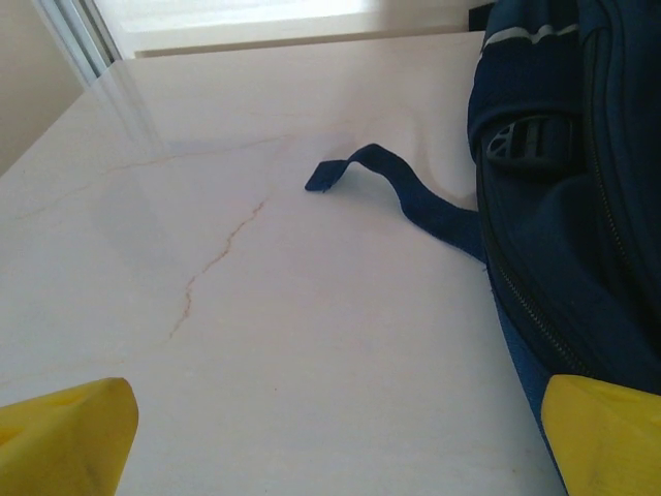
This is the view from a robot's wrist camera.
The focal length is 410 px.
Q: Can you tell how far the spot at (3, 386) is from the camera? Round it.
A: 18 centimeters
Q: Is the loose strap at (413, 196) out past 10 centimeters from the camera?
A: yep
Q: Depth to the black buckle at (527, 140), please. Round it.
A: 19 centimeters
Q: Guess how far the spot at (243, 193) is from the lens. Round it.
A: 25 centimeters
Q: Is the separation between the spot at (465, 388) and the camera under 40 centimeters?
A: yep
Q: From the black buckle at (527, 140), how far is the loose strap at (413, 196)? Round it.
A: 6 centimeters
